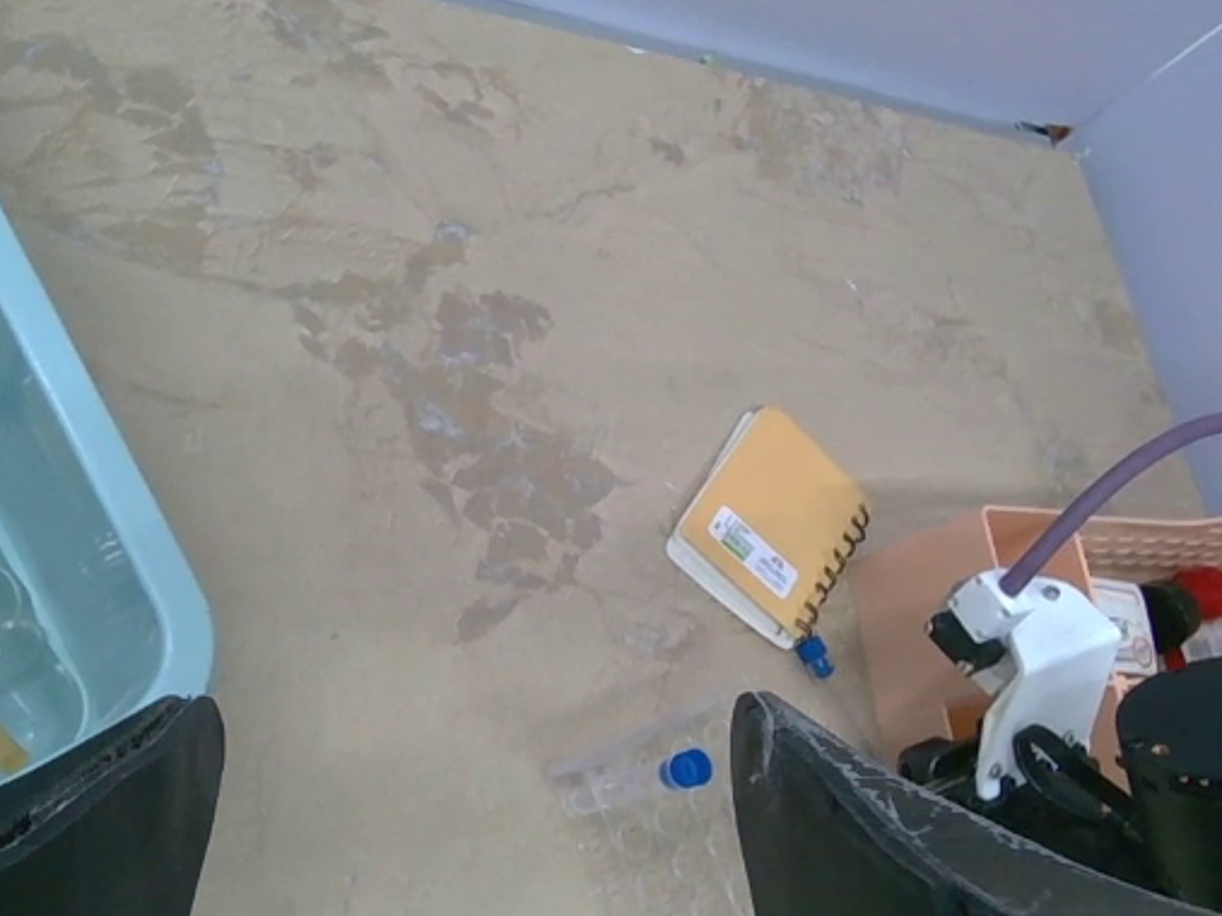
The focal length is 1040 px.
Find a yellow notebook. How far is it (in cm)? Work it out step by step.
Pixel: (772, 521)
Edges: (705, 483), (845, 568)
Size in pixels = √((845 - 705)² + (568 - 483)²) = 164 px
Actual size ≈ 8.5 cm
Depth = focal length · actual size / size in pixels = 1040 · 8.5 / 164 = 53.9 cm
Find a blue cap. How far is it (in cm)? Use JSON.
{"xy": [683, 770], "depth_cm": 45.3}
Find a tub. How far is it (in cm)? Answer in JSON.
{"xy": [121, 507], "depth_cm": 23.8}
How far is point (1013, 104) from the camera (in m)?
0.764
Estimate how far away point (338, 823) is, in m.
0.382
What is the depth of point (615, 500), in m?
0.485
